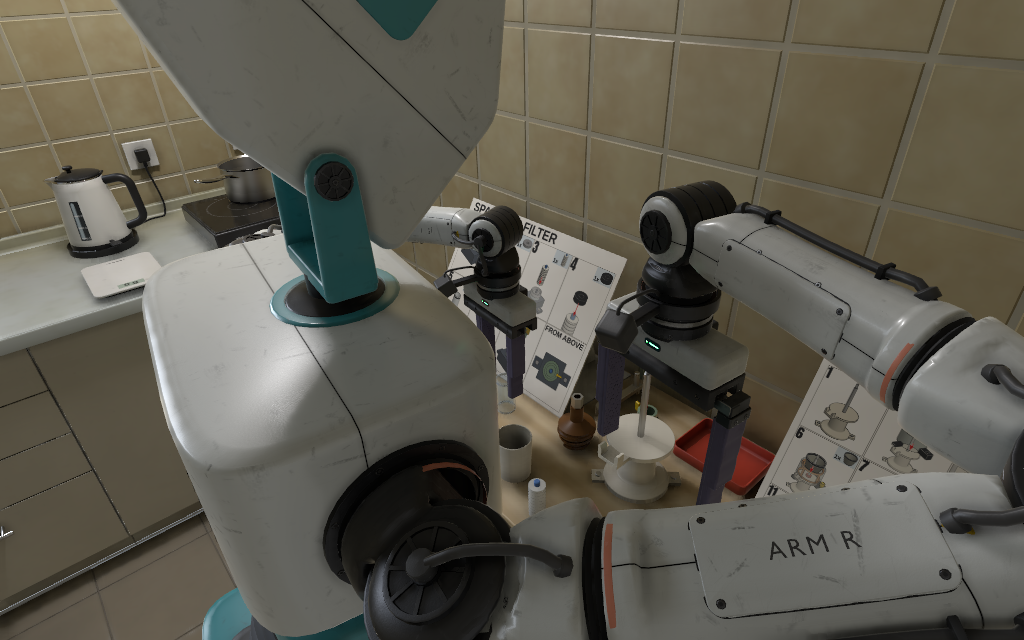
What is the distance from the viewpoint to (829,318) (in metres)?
0.351

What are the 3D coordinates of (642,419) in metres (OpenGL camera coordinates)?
(0.189, -0.144, -0.854)

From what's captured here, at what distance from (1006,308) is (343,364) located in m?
0.709

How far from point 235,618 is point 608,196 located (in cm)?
82.9

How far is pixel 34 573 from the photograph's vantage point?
159.4 cm

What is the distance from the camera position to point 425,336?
420 mm

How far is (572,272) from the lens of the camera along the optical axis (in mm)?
1061

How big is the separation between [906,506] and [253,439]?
1.079 feet

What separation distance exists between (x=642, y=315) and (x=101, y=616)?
1884mm

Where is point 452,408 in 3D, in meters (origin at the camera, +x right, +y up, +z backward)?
(-0.038, -0.056, -0.374)

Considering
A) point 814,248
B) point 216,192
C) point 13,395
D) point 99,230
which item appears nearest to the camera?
point 814,248

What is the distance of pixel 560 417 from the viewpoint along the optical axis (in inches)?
38.96

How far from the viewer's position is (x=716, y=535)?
28.2 cm

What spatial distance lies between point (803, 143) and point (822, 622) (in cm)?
65.8

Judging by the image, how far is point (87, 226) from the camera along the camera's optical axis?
1.651 m

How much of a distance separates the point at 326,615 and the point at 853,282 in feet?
1.294

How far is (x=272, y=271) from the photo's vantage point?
51.5cm

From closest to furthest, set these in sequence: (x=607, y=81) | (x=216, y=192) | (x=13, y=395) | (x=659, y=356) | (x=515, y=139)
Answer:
(x=659, y=356) < (x=607, y=81) < (x=515, y=139) < (x=13, y=395) < (x=216, y=192)

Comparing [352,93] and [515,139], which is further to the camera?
[515,139]

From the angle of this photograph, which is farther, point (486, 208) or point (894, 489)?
point (486, 208)

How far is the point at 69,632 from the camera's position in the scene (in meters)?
1.591

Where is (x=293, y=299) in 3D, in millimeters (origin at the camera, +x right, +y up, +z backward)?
(-172, 16, -465)

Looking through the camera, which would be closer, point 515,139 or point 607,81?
point 607,81
